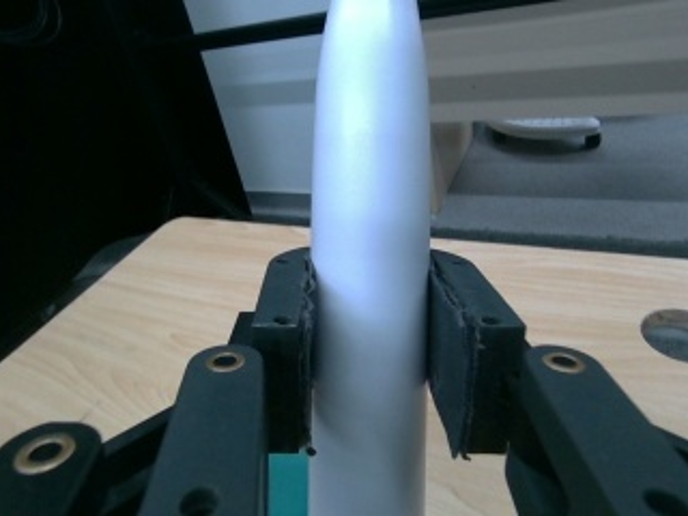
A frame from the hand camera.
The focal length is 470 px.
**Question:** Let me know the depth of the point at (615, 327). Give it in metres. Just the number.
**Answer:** 0.333

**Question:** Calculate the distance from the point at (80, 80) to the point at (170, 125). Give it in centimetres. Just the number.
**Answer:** 25.6

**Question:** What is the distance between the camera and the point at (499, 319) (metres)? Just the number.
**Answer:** 0.076

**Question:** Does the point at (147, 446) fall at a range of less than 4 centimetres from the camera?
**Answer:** no

